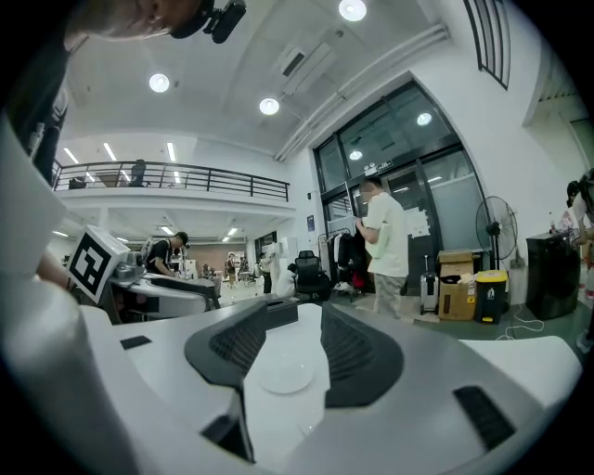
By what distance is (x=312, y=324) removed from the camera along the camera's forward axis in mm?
570

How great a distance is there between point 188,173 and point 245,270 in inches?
170.00

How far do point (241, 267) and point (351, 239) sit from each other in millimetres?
4896

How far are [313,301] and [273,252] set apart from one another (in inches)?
93.69

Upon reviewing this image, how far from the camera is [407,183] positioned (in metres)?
2.192

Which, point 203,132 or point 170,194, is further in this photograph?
point 203,132

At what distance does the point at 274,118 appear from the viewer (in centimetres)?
352.2

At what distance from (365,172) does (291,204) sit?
247.7 centimetres

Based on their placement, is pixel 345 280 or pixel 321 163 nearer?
pixel 345 280

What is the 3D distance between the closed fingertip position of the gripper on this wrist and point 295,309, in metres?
0.600

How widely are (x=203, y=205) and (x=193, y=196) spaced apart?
0.339m

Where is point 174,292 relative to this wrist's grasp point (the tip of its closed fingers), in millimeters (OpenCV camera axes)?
(-138, 16, 22)

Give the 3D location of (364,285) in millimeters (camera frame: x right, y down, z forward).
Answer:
(1410, 1060, 2664)

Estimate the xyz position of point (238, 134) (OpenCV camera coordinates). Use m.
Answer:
(-1.888, -3.214, 3.759)

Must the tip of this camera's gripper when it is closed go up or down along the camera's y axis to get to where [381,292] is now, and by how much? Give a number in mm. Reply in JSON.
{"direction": "down", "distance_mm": 375}

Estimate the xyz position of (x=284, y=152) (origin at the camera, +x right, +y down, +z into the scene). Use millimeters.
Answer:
(-448, -3011, 4697)

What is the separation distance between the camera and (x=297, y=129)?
3.896 meters

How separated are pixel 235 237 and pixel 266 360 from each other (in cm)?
652.0

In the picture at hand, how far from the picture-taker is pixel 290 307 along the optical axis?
24.14 inches

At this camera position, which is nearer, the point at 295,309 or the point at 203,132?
the point at 295,309

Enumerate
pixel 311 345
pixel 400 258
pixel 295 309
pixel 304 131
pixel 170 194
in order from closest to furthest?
pixel 311 345, pixel 295 309, pixel 400 258, pixel 170 194, pixel 304 131

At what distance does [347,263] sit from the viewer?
2707mm

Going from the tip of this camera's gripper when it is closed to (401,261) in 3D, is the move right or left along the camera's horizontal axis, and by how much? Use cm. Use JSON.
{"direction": "right", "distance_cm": 74.1}

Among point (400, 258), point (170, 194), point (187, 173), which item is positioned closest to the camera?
point (400, 258)

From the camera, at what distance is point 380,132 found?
259.8cm

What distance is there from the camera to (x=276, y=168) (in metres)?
4.876

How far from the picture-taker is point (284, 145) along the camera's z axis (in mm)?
4653
